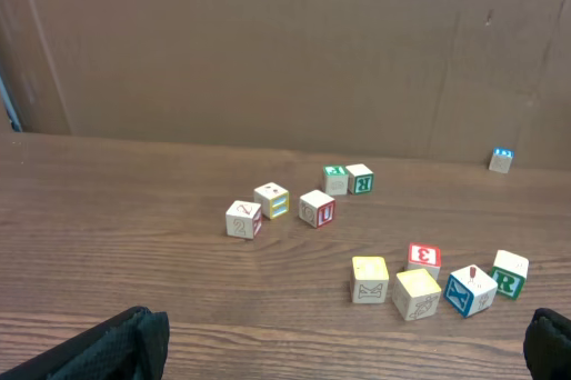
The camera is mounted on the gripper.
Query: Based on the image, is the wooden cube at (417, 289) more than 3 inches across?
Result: No
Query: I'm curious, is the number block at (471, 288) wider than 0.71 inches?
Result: Yes
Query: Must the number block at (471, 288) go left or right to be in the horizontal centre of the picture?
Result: left
